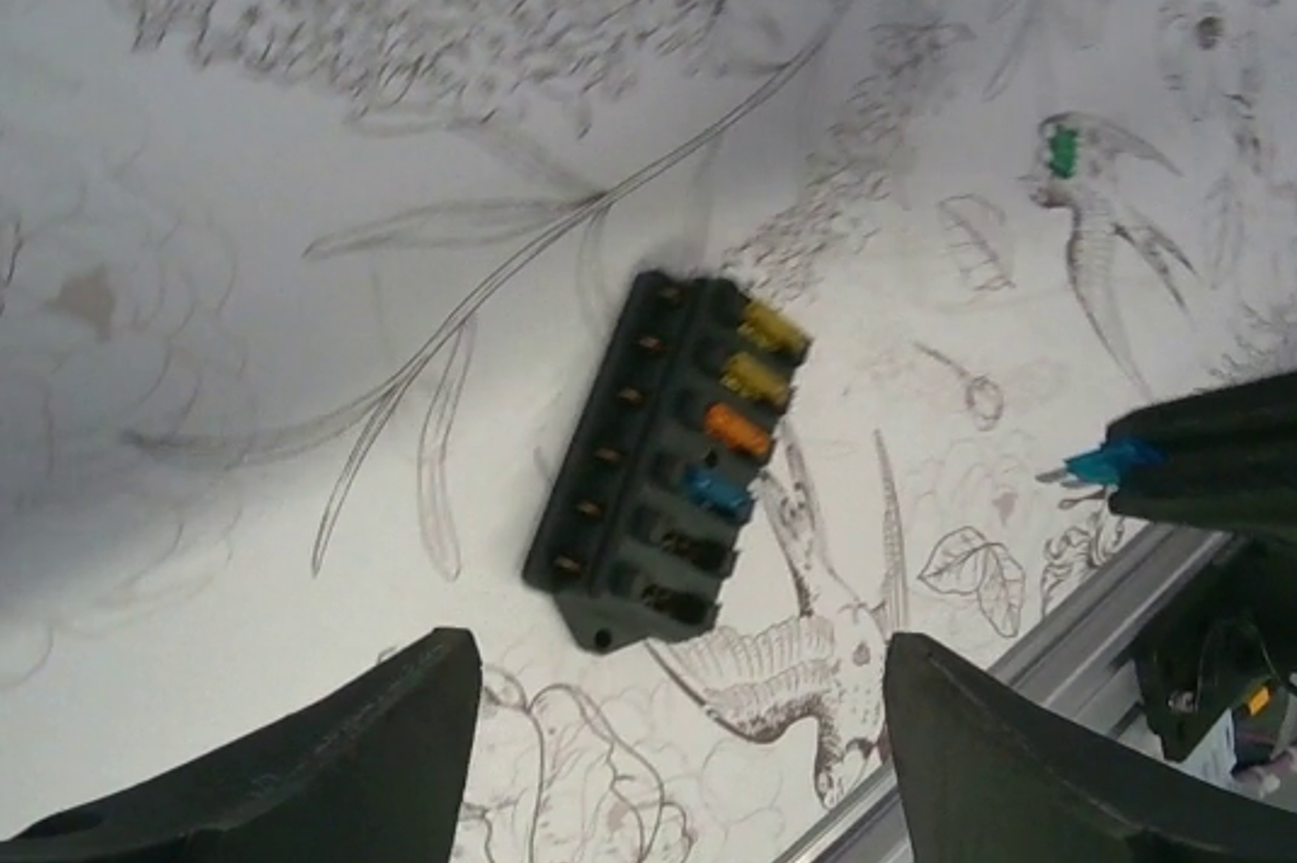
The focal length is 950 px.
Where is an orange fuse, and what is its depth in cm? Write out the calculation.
Pixel: (728, 427)
Edges: (706, 413), (770, 452)
Span in pixels = √((770 - 706)² + (452 - 413)²) = 75 px
Actual span ≈ 2.0 cm
Depth = focal length × actual span / span in pixels = 950 × 2.0 / 75 = 25.3 cm
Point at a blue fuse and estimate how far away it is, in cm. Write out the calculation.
Pixel: (713, 493)
Edges: (684, 477), (749, 510)
Span in pixels = √((749 - 684)² + (510 - 477)²) = 73 px
Actual span ≈ 1.9 cm
Depth = focal length × actual span / span in pixels = 950 × 1.9 / 73 = 24.7 cm
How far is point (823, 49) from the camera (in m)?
0.301
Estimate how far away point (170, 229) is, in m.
0.197
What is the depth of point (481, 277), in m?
0.238
